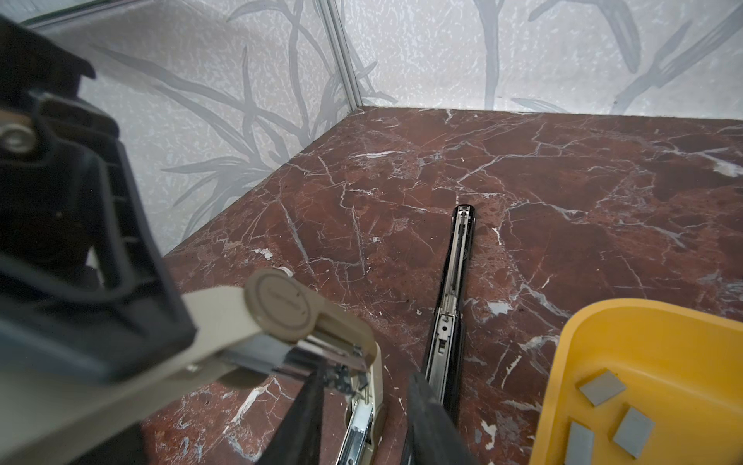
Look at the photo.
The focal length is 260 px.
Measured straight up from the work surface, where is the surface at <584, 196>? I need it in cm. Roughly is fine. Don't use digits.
Zero centimetres.

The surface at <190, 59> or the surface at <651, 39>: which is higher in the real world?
The surface at <190, 59>.

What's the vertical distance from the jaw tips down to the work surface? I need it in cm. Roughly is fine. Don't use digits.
Sixteen centimetres.

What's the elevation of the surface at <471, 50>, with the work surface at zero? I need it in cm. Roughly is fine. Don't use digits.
Nine centimetres.

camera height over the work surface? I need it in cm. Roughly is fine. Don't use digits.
Twenty-six centimetres.

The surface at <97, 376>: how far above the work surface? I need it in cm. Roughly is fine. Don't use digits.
Twenty-three centimetres.

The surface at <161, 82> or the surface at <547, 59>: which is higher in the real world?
The surface at <161, 82>.

